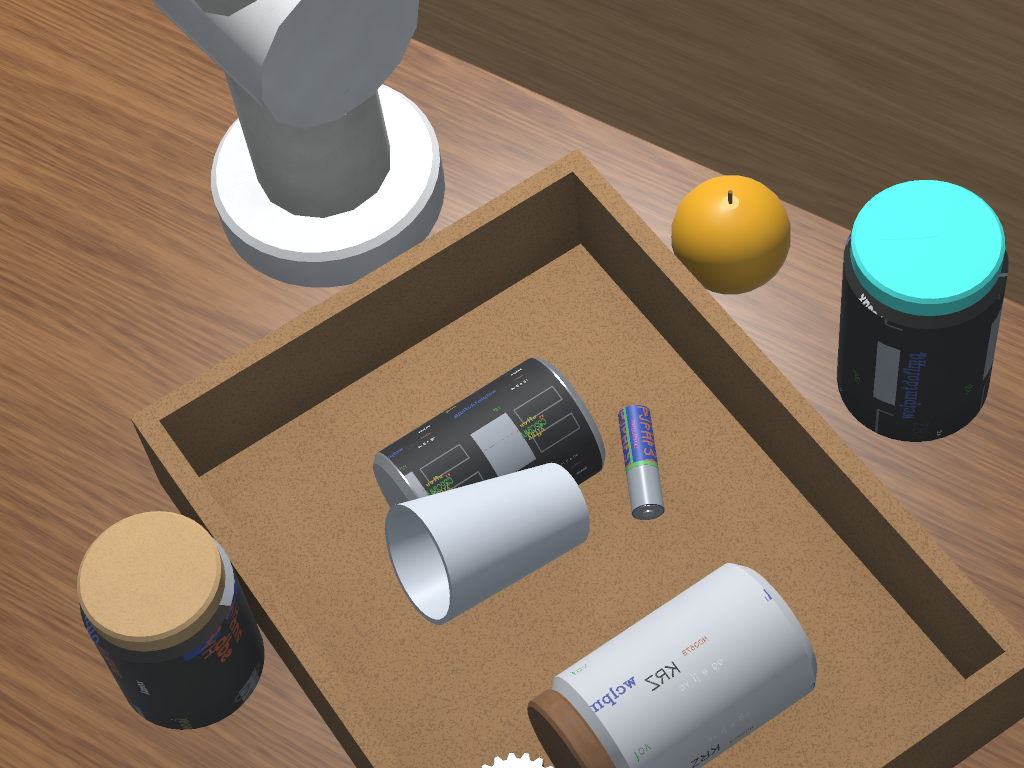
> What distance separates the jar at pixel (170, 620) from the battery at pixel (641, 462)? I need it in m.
~0.28 m
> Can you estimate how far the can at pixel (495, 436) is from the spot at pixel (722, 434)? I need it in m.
~0.15 m
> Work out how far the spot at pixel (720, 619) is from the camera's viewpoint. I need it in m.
~1.14 m
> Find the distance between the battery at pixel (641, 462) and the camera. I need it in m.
~1.26 m
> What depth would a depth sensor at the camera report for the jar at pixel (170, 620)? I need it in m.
~1.14 m
